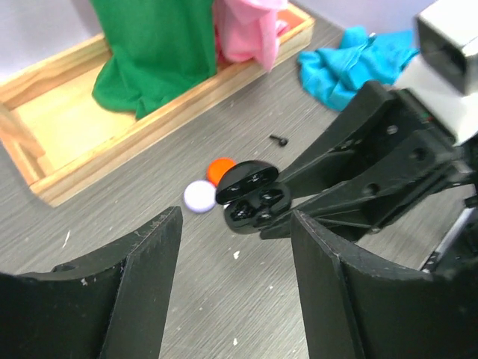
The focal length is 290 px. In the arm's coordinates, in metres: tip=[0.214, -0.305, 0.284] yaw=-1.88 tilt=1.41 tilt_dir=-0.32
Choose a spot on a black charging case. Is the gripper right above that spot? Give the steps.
Black charging case: at (256, 198)
Spot straight below the gripper: (231, 297)
Gap right in the picture: about 0.015 m
Gap up in the picture: about 0.028 m
Picture right, in the arm's axes = (cos(yaw), sin(yaw)) = (cos(-1.88), sin(-1.88)) = (-0.304, -0.953)
Picture up, in the arm's axes = (-sin(yaw), cos(yaw)) = (0.953, -0.304)
Move = gap right * picture right + gap up * picture up = 0.015 * (-0.304, -0.953) + 0.028 * (0.953, -0.304) = (0.022, -0.023) m
Goal = tip + move = (0.214, -0.305) + (0.022, -0.023) = (0.236, -0.328) m
Distance to move = sqrt(0.022^2 + (-0.023)^2) = 0.032 m
Lined up (within 0.02 m)? 0.032 >= 0.02, so no
